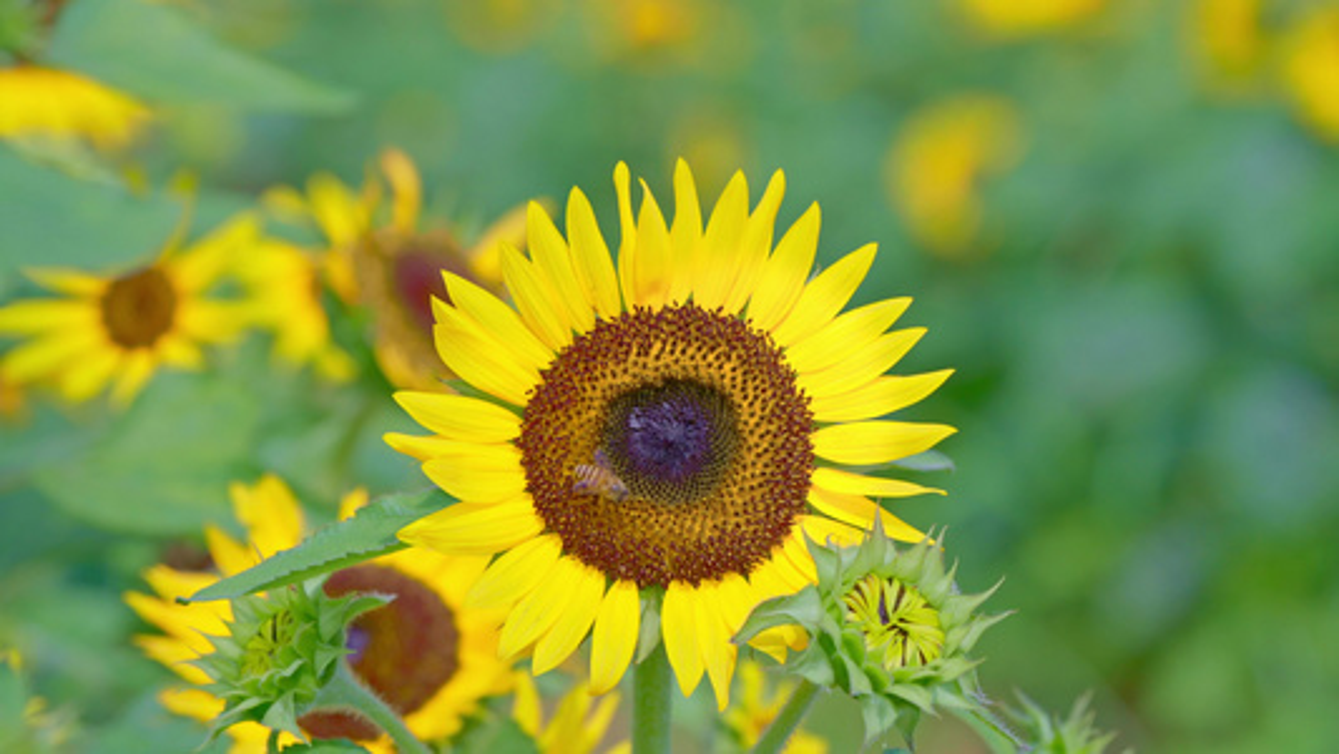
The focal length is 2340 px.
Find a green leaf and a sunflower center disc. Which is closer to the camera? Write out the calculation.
Green leaf: pixel (330, 546), depth ≈ 49.0 cm
Sunflower center disc: pixel (669, 446), depth ≈ 56.0 cm
Comparison: 49.0 < 56.0
Answer: green leaf
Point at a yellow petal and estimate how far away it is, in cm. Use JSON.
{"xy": [684, 232], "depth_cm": 54.5}
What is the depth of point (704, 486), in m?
0.559
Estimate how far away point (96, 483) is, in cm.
71.2
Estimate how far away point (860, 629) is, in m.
0.493
